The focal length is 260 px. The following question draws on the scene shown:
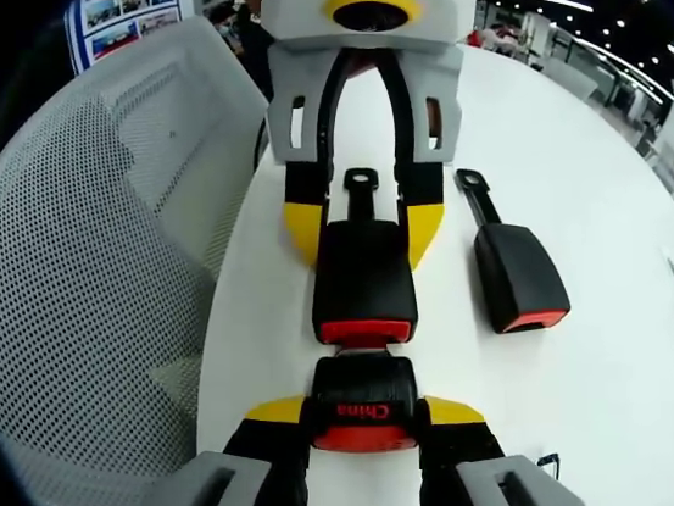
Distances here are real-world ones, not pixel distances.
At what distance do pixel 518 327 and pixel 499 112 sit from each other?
402 millimetres

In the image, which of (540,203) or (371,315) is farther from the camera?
(540,203)

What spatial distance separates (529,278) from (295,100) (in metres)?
0.17

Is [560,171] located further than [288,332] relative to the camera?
Yes

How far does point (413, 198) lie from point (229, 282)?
13.5 cm

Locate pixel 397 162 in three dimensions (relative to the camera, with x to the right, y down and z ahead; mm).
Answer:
(34, -52, 139)

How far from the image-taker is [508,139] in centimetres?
28.0

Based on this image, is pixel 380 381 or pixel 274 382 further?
pixel 274 382

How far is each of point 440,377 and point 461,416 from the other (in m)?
0.05

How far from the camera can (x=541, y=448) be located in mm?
87

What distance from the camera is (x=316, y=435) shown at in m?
0.09

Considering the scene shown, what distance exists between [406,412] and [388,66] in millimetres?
170

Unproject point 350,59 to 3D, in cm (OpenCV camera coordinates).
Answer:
(0.5, -10.4, 11.0)

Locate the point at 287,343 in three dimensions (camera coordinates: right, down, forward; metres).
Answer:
(-0.031, 0.053, 0.146)

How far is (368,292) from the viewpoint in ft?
0.43

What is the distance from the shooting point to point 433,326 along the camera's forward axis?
146 millimetres

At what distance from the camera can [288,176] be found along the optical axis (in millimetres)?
138

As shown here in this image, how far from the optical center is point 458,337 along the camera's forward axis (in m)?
0.14

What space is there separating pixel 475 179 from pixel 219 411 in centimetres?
27.3

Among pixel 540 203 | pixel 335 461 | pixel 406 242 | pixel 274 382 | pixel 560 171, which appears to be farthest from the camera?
pixel 560 171

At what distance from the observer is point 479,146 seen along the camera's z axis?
0.26m

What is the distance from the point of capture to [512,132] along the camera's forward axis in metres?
0.30

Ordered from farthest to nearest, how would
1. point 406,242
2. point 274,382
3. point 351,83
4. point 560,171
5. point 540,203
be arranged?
point 351,83
point 560,171
point 540,203
point 406,242
point 274,382
